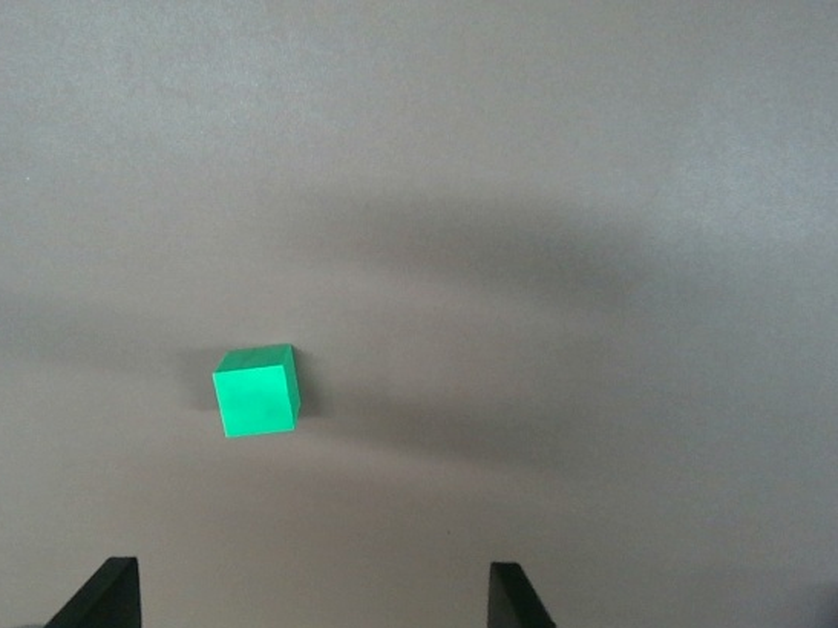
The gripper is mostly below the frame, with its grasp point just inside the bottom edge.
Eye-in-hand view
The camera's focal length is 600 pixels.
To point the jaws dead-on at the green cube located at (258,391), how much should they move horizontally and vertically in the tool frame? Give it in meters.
left by 0.034 m; up by 0.044 m
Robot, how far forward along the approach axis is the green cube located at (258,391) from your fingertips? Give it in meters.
about 0.118 m
